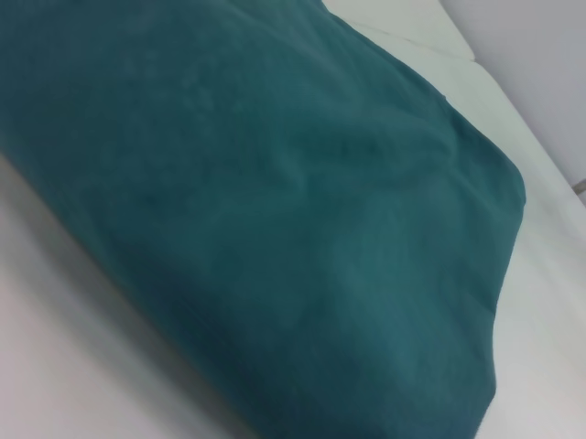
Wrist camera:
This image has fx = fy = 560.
[request] Of pixel (96,296) and pixel (393,49), which is a longer way from the camera?
[reply] Pixel (393,49).
[request] What distance separates pixel (36,385) from the camera (cm)?
[reply] Roughly 15.5 centimetres from the viewpoint.
[request] Identify whichever of pixel (372,15) and pixel (569,350) lies farther from the camera.
[reply] The more distant is pixel (372,15).
[request] Please determine how far apart pixel (36,385) and pixel (372,15) are. I need it in cm.
[reply] 45.9 centimetres or so.
[request] Depth to pixel (518,252), please. I need it in cm.
[reply] About 43.7 centimetres.
[request] Give me the depth of pixel (554,259). I need it in cm.
[reply] Approximately 48.1 centimetres.
[request] Give an estimate of the distance between pixel (569,350) and pixel (393,49). I need it in cm.
[reply] I'd say 28.8 centimetres.
